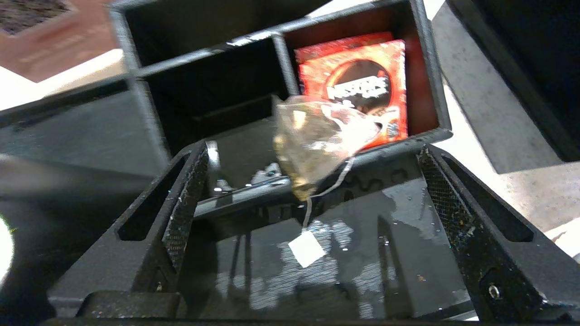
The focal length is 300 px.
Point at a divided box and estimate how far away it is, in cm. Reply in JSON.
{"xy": [432, 81], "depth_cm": 16.6}
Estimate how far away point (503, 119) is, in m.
0.229
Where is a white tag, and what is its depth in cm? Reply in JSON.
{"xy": [306, 247], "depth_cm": 21.6}
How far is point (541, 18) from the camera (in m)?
0.187
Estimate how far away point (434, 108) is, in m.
0.169
